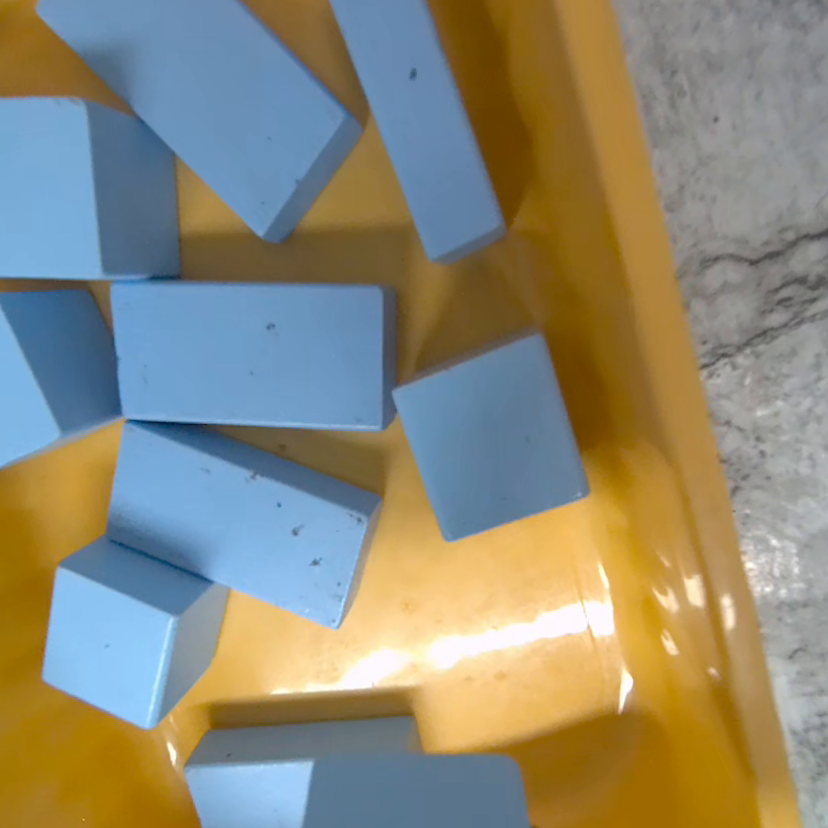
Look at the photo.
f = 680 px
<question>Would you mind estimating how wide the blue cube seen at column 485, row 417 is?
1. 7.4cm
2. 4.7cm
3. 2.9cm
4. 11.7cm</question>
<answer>3</answer>
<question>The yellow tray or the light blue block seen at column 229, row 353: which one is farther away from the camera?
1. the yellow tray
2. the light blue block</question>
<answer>1</answer>
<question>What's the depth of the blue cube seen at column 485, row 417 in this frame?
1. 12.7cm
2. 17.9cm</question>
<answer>1</answer>
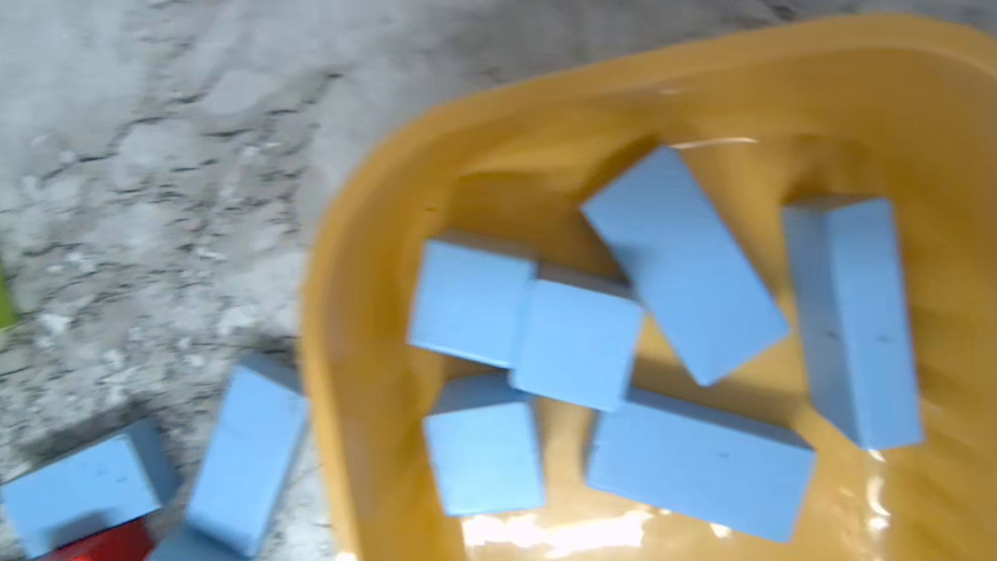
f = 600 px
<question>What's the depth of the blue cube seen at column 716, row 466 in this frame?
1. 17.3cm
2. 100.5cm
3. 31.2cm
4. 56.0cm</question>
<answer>1</answer>
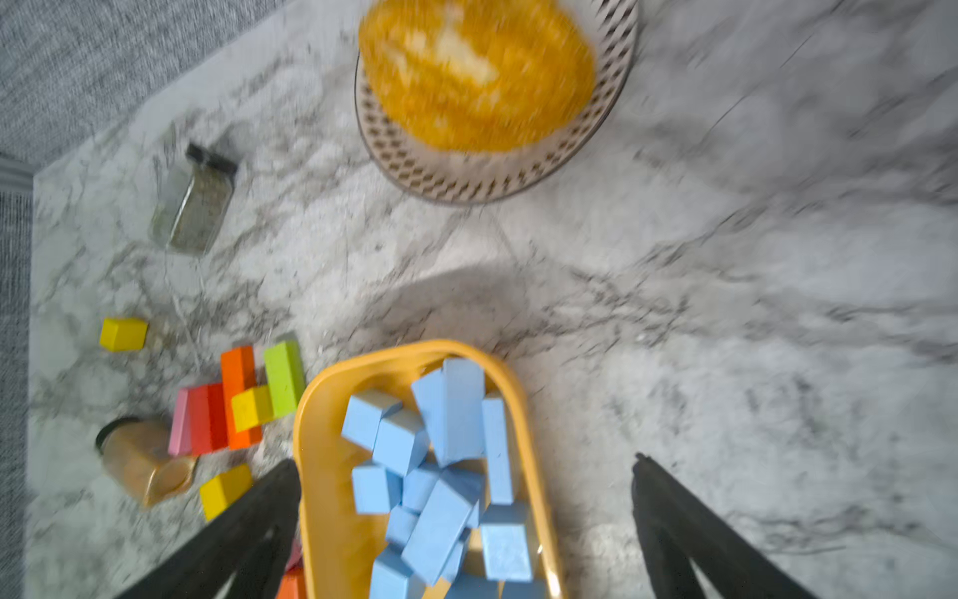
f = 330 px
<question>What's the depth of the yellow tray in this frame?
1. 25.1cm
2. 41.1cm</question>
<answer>1</answer>
